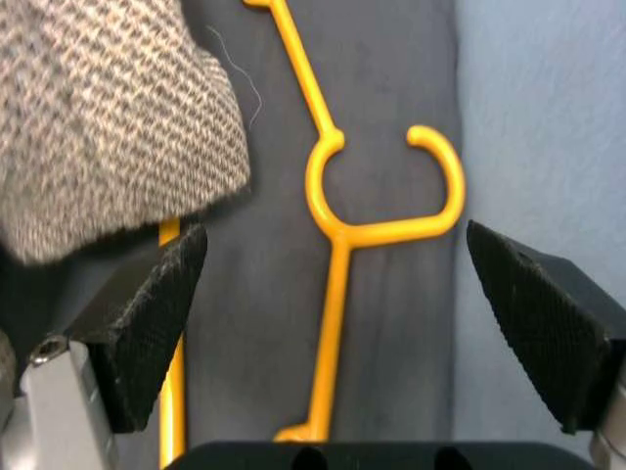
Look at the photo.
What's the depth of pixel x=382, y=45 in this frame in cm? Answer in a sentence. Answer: That's 24.4 cm.
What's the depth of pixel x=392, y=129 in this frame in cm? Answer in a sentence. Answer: That's 23.3 cm.
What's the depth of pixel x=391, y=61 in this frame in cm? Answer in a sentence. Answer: That's 24.3 cm.
